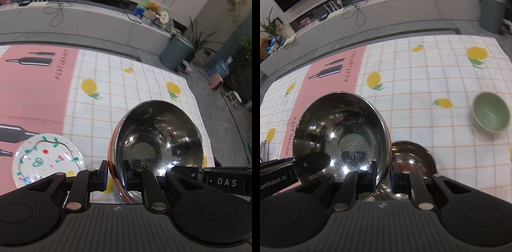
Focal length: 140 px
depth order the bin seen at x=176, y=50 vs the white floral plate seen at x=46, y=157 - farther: The bin.
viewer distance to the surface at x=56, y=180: 3 in.
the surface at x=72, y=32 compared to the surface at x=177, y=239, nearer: The surface at x=177, y=239.
